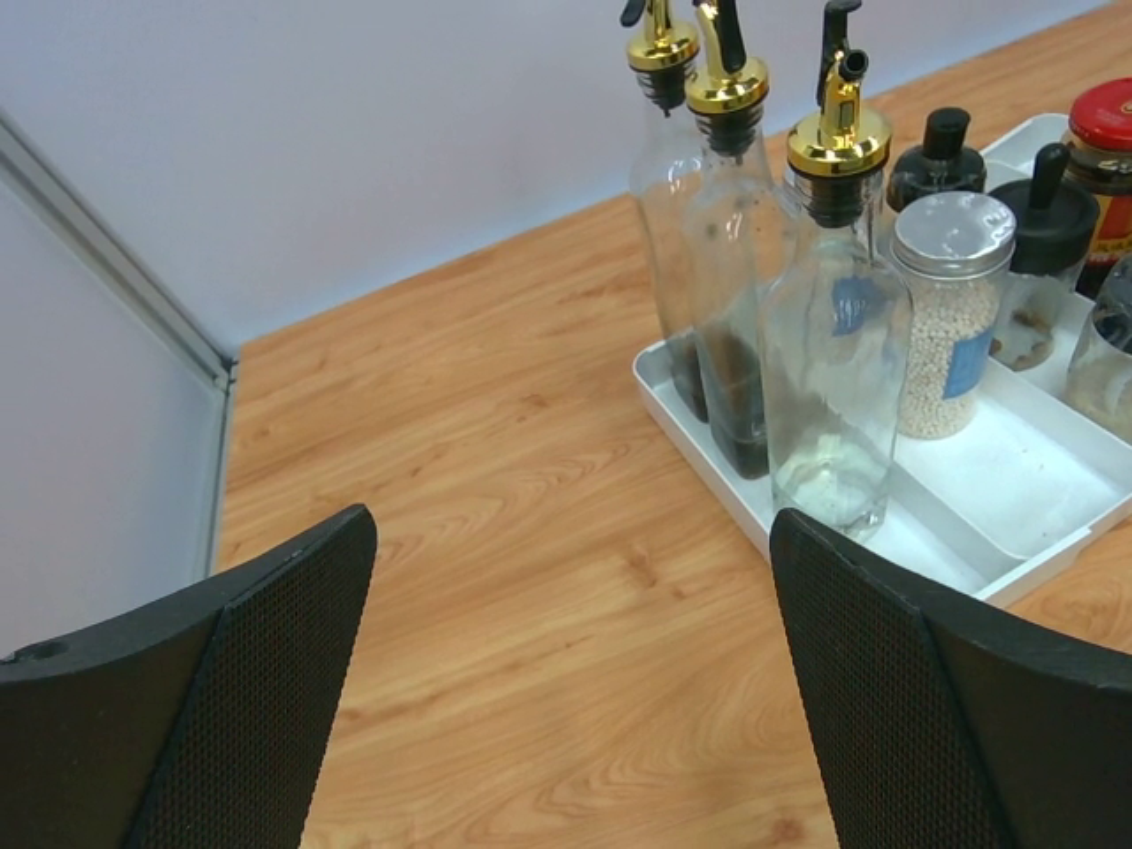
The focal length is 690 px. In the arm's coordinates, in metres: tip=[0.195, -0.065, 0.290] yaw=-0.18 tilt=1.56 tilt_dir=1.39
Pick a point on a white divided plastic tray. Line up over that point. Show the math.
White divided plastic tray: pixel (996, 504)
Spot straight below the gripper: (719, 807)
Error right in the picture ≈ 0.185 m
Error up in the picture ≈ 0.152 m
Picture right, in the arm's axes = (cos(yaw), sin(yaw)) = (cos(-0.18), sin(-0.18)) = (0.984, -0.179)
Picture up, in the arm's axes = (-sin(yaw), cos(yaw)) = (0.179, 0.984)
Move = error right × picture right + error up × picture up = 0.185 × (0.984, -0.179) + 0.152 × (0.179, 0.984) = (0.209, 0.116) m
Goal = tip + move = (0.195, -0.065) + (0.209, 0.116) = (0.404, 0.051) m
Distance to move = √(0.209² + 0.116²) = 0.239 m
Lined up before moving (within 0.02 m)? 0.239 ≥ 0.02, so no
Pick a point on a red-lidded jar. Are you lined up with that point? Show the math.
Red-lidded jar: pixel (1099, 140)
Spot straight below the gripper: (719, 807)
Error right in the picture ≈ 0.272 m
Error up in the picture ≈ 0.304 m
Picture right, in the arm's axes = (cos(yaw), sin(yaw)) = (cos(-0.18), sin(-0.18)) = (0.984, -0.179)
Picture up, in the arm's axes = (-sin(yaw), cos(yaw)) = (0.179, 0.984)
Move = error right × picture right + error up × picture up = 0.272 × (0.984, -0.179) + 0.304 × (0.179, 0.984) = (0.322, 0.250) m
Goal = tip + move = (0.195, -0.065) + (0.322, 0.250) = (0.517, 0.185) m
Distance to move = √(0.322² + 0.250²) = 0.408 m
Lined up (within 0.02 m)? 0.408 ≥ 0.02, so no
